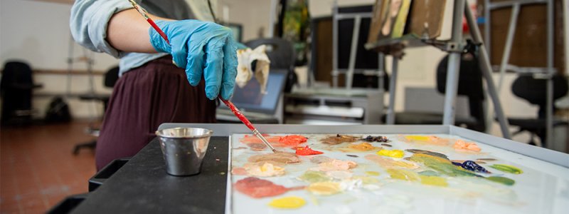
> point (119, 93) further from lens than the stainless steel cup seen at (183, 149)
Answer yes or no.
yes
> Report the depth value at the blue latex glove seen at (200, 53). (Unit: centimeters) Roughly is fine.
Approximately 63 cm.
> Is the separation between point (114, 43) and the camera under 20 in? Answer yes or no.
no
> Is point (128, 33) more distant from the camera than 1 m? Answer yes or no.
no
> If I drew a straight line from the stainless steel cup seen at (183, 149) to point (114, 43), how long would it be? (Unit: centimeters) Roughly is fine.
Approximately 32 cm.
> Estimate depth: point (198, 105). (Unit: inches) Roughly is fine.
Close to 37 in.
